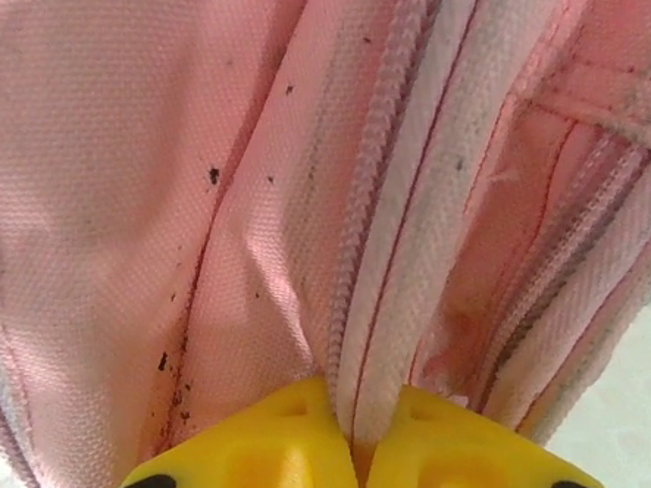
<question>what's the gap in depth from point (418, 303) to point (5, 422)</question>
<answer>approx. 0.8 inches</answer>
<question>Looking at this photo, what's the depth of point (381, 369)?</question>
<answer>approx. 2.9 inches</answer>
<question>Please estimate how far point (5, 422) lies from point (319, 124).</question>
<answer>approx. 2.6 inches</answer>
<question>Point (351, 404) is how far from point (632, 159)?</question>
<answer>approx. 2.1 inches</answer>
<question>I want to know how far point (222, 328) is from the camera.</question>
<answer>approx. 3.8 inches</answer>
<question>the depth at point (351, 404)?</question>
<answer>approx. 3.1 inches</answer>
